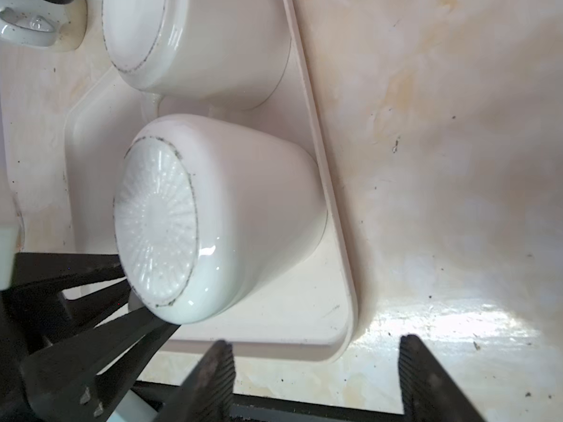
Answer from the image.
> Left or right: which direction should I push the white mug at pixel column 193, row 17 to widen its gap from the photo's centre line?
left
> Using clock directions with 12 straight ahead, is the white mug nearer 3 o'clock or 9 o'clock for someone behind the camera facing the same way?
9 o'clock
